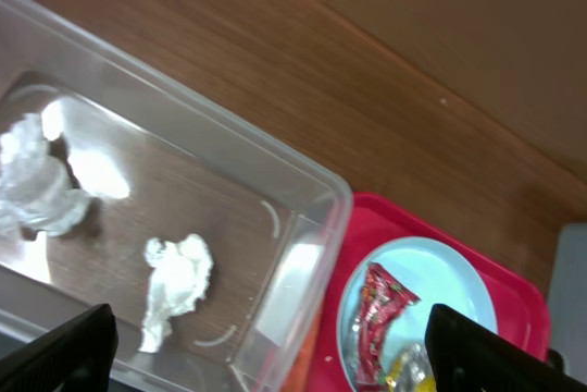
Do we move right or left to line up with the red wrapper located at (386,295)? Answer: Right
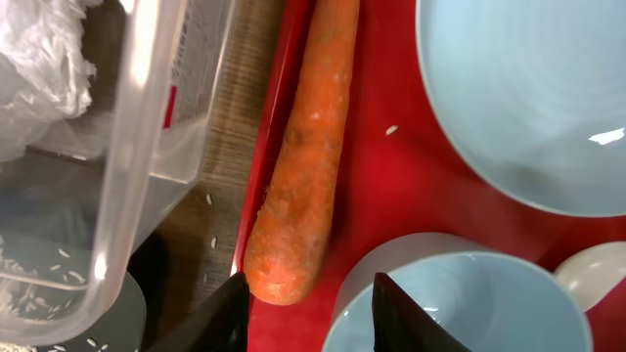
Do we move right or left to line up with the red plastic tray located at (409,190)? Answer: Right
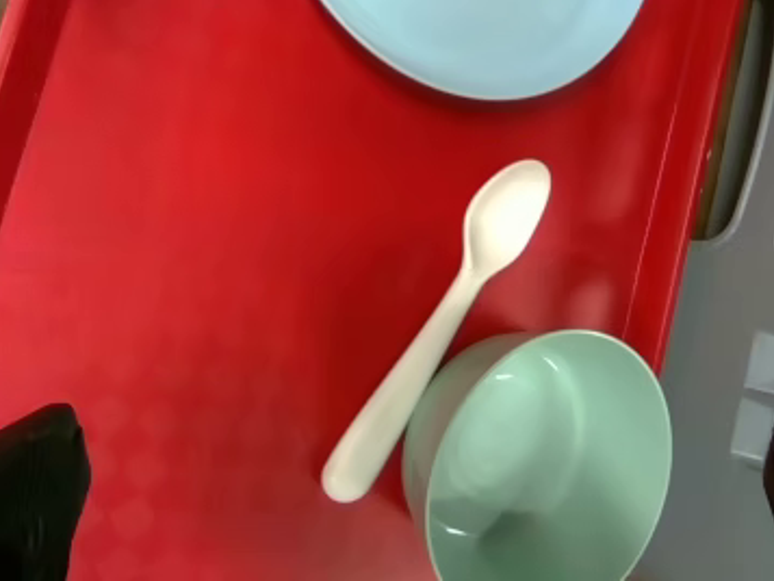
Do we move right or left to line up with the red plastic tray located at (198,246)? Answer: Left
